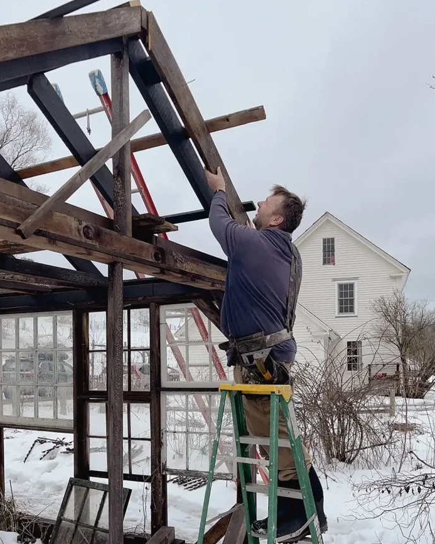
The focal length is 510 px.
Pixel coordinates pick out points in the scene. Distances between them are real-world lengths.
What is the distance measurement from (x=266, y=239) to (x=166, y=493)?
3.18 meters

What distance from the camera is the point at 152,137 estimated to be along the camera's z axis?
3.54 m

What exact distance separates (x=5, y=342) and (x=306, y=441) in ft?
12.7

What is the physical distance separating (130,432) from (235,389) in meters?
3.01

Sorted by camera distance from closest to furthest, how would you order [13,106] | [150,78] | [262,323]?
[262,323] < [150,78] < [13,106]

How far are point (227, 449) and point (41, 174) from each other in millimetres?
3032

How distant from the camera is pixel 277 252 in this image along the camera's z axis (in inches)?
99.6

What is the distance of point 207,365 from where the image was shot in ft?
16.1

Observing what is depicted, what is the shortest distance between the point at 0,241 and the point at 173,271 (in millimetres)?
1121

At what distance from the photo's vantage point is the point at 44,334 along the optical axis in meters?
5.51

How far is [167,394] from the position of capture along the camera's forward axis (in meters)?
4.81

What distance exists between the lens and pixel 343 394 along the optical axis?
652 cm

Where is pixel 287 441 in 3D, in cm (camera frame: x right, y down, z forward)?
(33, 79, 238)

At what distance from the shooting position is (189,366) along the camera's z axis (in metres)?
4.91

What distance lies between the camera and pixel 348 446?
661 centimetres

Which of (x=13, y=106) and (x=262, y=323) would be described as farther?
(x=13, y=106)

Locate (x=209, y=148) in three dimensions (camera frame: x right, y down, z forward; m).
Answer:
(-0.05, -0.77, 3.22)

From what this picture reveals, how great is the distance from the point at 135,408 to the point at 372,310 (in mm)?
12484

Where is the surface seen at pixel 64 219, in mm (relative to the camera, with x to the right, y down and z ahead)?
(-653, -223, 2182)

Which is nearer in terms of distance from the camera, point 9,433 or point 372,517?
point 372,517

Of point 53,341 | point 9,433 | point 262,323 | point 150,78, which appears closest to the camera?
point 262,323

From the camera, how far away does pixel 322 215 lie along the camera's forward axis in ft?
56.2

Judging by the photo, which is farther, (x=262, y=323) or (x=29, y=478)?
(x=29, y=478)
